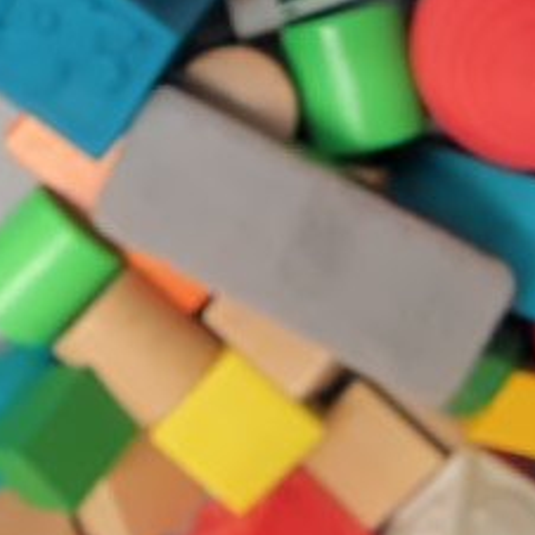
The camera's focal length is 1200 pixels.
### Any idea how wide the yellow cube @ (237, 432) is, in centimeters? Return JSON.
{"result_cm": 4}

